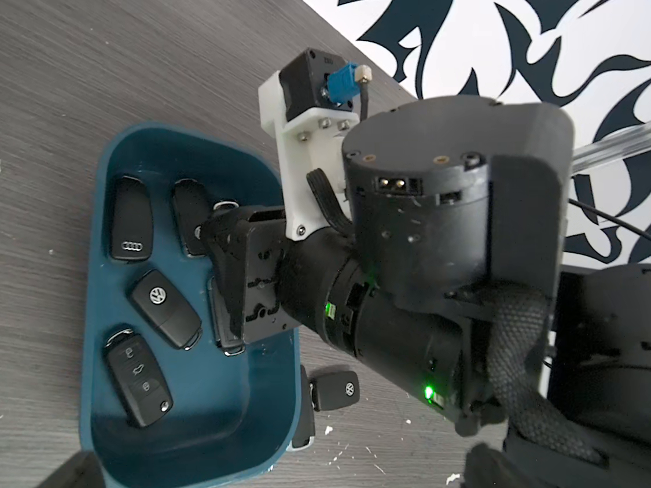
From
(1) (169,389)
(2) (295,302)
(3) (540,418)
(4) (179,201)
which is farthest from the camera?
(4) (179,201)

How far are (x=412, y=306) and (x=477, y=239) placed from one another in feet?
0.103

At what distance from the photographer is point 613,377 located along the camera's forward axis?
0.430 ft

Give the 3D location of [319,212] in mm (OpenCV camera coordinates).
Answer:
(-5, -16, 215)

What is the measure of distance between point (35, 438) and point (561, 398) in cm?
30.0

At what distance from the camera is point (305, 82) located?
0.667 feet

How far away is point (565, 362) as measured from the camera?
14.8 cm

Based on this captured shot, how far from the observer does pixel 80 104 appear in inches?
12.16

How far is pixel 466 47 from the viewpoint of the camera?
26.22 inches

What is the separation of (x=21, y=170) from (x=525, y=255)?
0.325 m

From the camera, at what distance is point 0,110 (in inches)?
10.47

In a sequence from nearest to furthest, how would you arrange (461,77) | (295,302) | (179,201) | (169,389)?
(295,302) → (169,389) → (179,201) → (461,77)

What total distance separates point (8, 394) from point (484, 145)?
0.999 feet

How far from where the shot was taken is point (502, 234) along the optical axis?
12.7cm

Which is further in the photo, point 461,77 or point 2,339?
point 461,77

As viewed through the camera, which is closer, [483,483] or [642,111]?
[483,483]

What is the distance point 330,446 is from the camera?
411mm

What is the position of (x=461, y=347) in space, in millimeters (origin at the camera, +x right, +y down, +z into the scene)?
(49, 36, 150)

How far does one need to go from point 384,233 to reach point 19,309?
0.264 m

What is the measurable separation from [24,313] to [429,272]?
27.4 cm

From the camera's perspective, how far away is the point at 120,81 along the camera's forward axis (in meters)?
0.339

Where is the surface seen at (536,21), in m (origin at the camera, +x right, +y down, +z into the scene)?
(0.307, -0.308, 0.630)

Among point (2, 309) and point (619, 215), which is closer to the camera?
point (2, 309)
